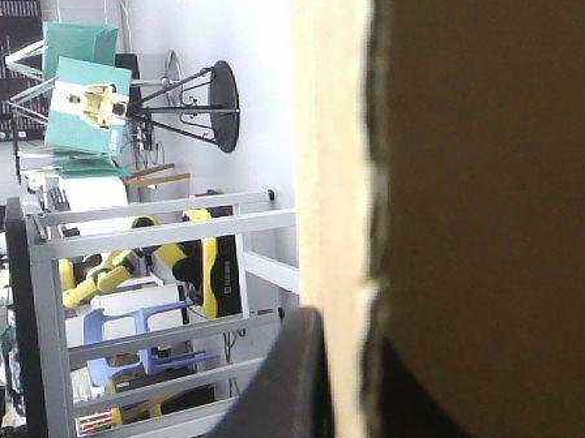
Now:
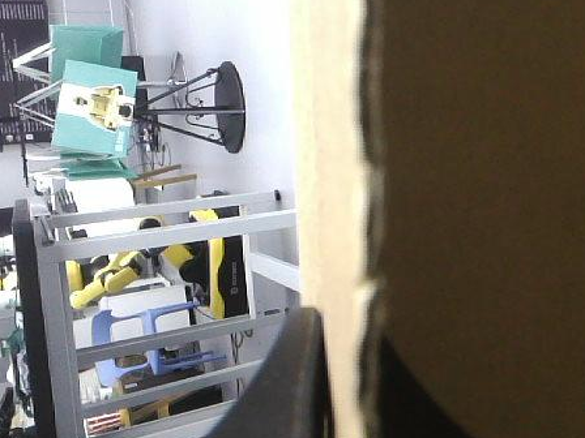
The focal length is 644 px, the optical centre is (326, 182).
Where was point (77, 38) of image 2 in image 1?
[71, 35]
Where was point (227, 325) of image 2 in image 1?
[220, 324]
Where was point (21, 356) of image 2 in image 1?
[13, 354]
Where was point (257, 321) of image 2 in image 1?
[250, 320]
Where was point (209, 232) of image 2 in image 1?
[202, 231]
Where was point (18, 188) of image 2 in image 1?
[11, 186]
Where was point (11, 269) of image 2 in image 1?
[3, 267]
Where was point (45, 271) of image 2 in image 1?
[37, 270]
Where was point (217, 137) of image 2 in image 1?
[211, 136]
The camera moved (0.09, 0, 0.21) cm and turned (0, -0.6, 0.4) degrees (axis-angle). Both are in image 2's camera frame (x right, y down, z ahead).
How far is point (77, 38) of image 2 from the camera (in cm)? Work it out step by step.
In image 1: (71, 35)
Lens distortion: small
Corrected for the turn = (71, 35) rotated by (0, 0.6, -0.4) degrees = (78, 37)
Shift in x = 78 - 77 = 1 px, too small to triangulate
Depth ≈ 336.9 cm
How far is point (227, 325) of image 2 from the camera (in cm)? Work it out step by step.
In image 1: (220, 324)
Lens distortion: small
Corrected for the turn = (220, 324) rotated by (0, 0.6, -0.4) degrees = (228, 324)
Shift in x = 228 - 227 = 1 px, too small to triangulate
Depth ≈ 339.5 cm
